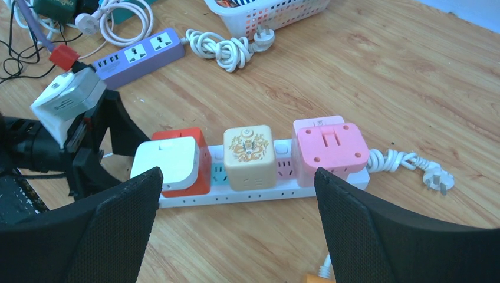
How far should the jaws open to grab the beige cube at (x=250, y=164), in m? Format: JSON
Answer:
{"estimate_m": 0.053}
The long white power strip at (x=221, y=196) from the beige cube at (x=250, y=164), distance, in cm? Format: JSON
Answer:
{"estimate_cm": 8.0}
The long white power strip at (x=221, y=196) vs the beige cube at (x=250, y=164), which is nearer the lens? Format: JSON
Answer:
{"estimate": "beige cube"}
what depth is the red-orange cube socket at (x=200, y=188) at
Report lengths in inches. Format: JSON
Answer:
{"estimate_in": 11.7}
